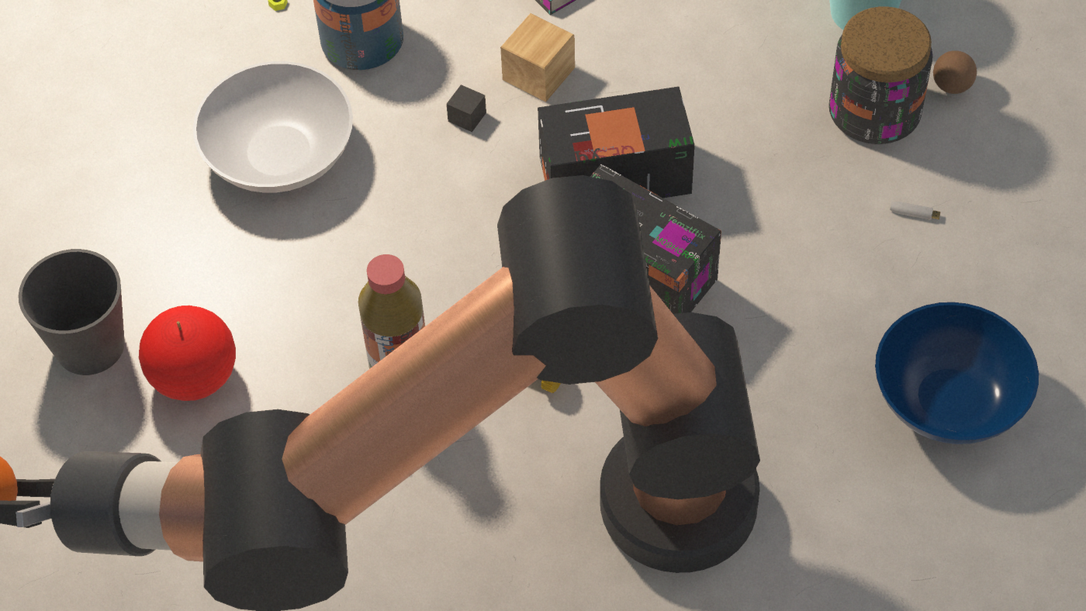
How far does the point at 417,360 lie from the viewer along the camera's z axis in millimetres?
1452

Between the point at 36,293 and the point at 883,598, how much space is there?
747 millimetres

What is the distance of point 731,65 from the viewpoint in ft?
6.61

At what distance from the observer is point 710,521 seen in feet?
5.62

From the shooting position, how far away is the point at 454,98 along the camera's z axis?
196.8 cm

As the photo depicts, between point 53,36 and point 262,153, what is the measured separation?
0.26 m

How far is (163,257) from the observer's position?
1909mm

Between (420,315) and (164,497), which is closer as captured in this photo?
(164,497)

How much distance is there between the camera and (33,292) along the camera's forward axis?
71.19 inches

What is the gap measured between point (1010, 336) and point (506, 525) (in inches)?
17.72

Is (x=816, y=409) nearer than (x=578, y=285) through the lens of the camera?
No

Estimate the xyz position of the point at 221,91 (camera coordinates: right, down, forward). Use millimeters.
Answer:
(-294, -196, 1963)

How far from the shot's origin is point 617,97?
1.90 metres

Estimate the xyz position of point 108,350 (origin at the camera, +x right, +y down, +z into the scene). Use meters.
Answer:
(-0.369, 0.038, 1.820)

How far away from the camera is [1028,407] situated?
1.75 m

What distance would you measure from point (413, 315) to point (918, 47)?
0.52 meters
